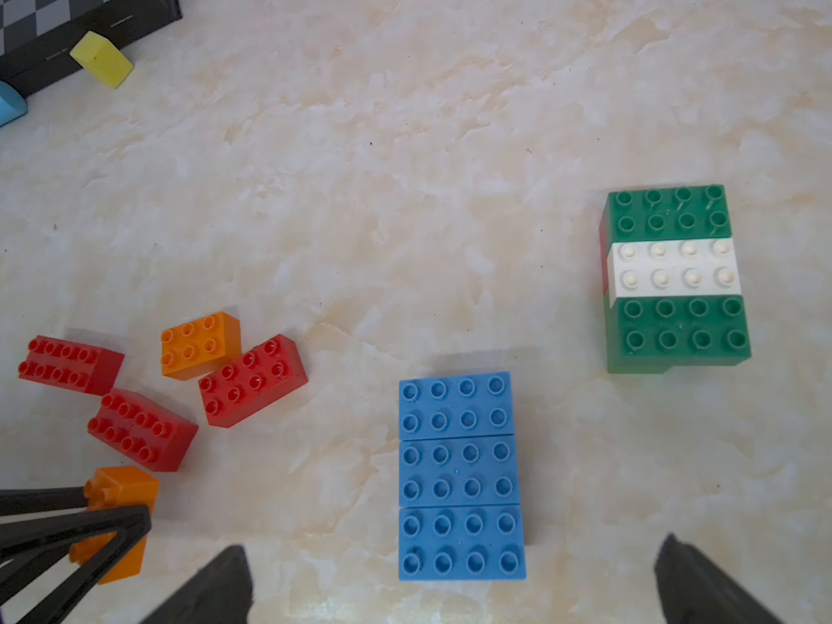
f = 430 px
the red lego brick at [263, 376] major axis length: 7.0 centimetres.
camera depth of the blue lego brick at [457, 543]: 21.4 centimetres.
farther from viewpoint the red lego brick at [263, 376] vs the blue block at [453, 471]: The red lego brick.
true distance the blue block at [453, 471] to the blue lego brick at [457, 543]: 3.2 centimetres.
